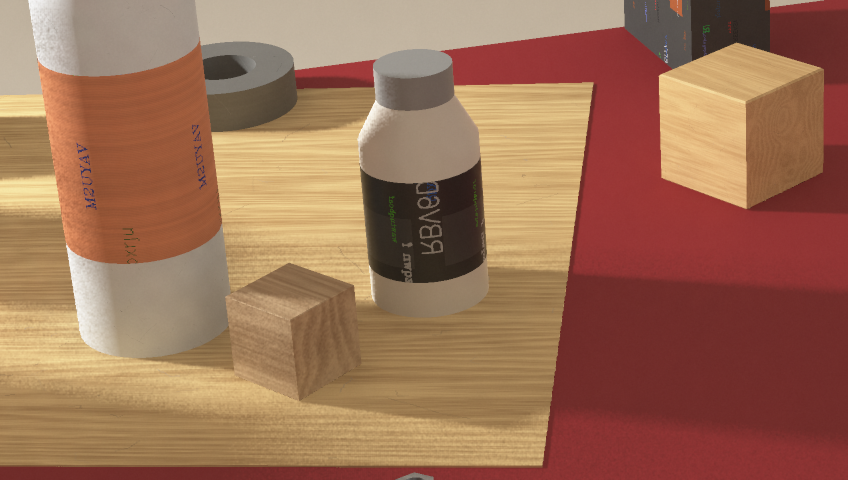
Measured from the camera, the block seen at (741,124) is 92 cm away.
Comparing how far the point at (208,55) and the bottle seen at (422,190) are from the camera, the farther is the point at (208,55).
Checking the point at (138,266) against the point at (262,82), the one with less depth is the point at (138,266).
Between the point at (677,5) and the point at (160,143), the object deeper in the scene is the point at (677,5).
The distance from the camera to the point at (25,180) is 101 cm.
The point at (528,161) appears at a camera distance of 99 cm.
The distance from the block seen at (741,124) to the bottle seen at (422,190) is 15 cm.
